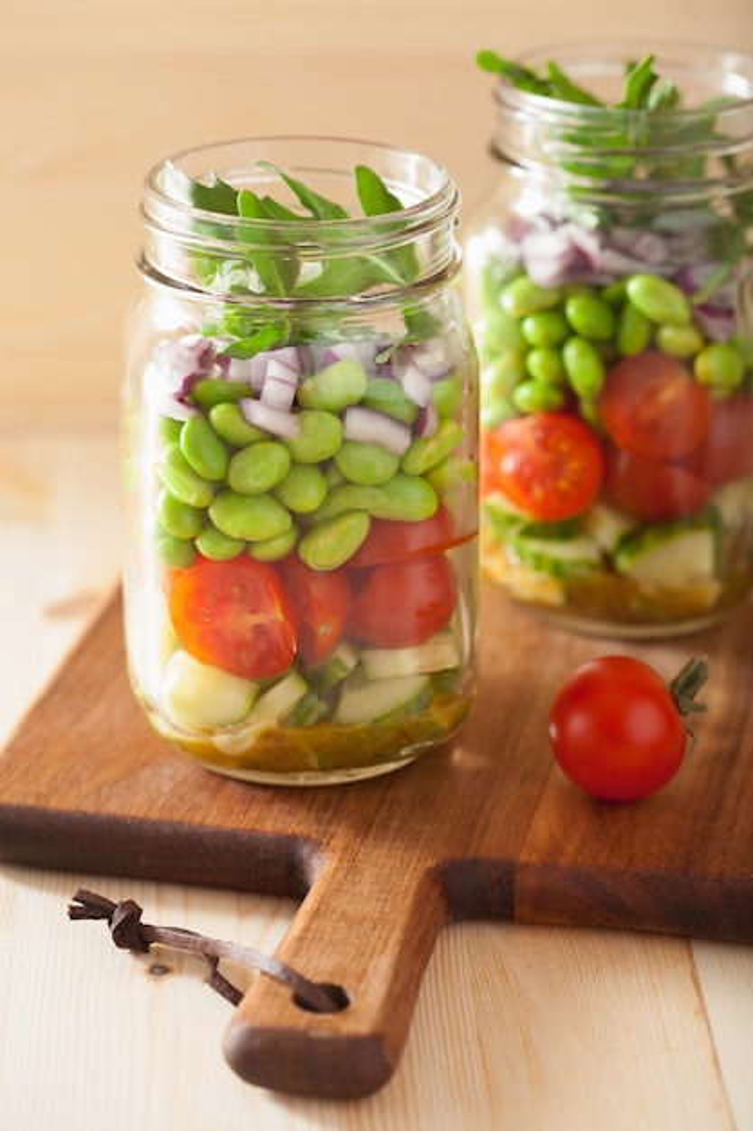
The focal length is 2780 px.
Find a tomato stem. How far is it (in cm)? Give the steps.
Pixel: (690, 691)
Opposite edges: (688, 752), (692, 658)
Apparent size = √((692 - 688)² + (752 - 658)²) = 94 px
Physical size ≈ 2.0 cm
Distance = focal length × physical size / apparent size = 2780 × 2.0 / 94 = 59.1 cm
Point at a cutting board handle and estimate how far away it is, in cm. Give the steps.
Pixel: (353, 958)
Opposite edges: (278, 1090), (412, 860)
Apparent size = √((412 - 278)² + (1090 - 860)²) = 266 px
Physical size ≈ 5.0 cm
Distance = focal length × physical size / apparent size = 2780 × 5.0 / 266 = 52.3 cm
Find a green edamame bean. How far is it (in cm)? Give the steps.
Pixel: (250, 515)
Opposite edges: (210, 510), (291, 523)
Apparent size = √((291 - 210)² + (523 - 510)²) = 82 px
Physical size ≈ 1.6 cm
Distance = focal length × physical size / apparent size = 2780 × 1.6 / 82 = 54.2 cm
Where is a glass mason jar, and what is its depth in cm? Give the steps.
Pixel: (302, 463)
Opposite edges: (297, 138), (307, 783)
Apparent size = √((307 - 297)² + (783 - 138)²) = 645 px
Physical size ≈ 13.1 cm
Distance = focal length × physical size / apparent size = 2780 × 13.1 / 645 = 56.5 cm
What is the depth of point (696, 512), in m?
0.646
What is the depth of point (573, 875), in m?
0.559
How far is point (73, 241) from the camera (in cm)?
79.6
